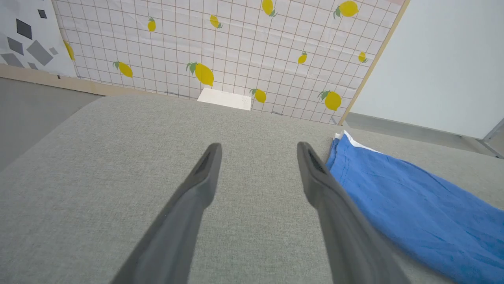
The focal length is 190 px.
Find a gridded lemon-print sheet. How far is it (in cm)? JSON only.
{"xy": [236, 47], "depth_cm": 74.2}
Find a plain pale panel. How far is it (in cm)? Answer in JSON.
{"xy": [445, 67], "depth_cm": 93.5}
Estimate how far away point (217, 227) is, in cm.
18.1
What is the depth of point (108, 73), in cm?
81.8
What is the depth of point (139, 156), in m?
0.233
